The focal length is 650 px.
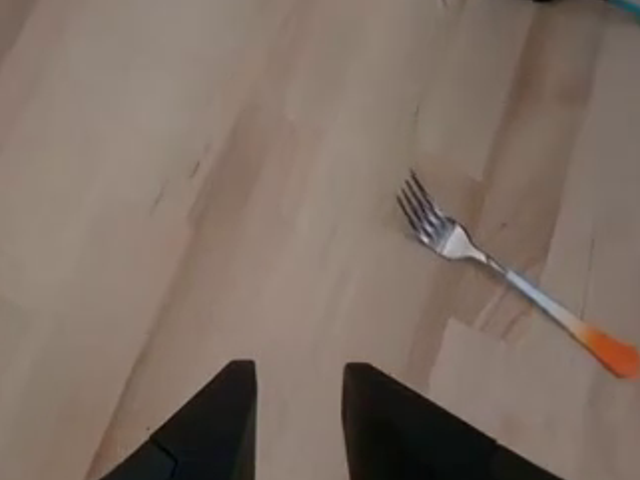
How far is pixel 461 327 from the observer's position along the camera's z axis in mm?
346

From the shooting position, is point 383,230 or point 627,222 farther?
point 627,222

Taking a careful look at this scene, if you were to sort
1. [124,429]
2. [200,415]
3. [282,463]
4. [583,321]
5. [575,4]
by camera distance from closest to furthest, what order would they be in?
1. [200,415]
2. [124,429]
3. [282,463]
4. [583,321]
5. [575,4]

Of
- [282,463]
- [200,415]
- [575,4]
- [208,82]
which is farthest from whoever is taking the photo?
[575,4]

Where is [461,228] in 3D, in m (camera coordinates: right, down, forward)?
(0.075, -0.006, 0.358)

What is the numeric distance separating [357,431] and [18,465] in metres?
0.216

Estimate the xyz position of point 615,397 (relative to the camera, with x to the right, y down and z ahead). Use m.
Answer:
(0.163, 0.088, 0.371)

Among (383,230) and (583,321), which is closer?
(383,230)

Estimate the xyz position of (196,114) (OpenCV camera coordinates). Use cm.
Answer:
(-6.2, -6.2, 32.1)

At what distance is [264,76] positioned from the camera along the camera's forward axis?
33.9cm

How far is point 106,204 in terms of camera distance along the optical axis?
0.294 m

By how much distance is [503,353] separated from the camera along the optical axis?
35.2 centimetres

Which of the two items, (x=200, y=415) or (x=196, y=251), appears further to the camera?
(x=196, y=251)

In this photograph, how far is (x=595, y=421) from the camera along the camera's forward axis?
0.363 metres

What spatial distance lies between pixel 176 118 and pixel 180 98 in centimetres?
1.1

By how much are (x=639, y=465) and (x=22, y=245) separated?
0.343 metres

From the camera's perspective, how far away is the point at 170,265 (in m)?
0.297

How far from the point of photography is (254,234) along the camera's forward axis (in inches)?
12.46

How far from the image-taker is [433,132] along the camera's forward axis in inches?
14.53

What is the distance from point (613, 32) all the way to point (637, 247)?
139mm

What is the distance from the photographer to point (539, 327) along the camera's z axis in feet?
1.194

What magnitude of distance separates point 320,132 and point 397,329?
11.0 centimetres

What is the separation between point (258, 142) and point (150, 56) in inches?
2.67
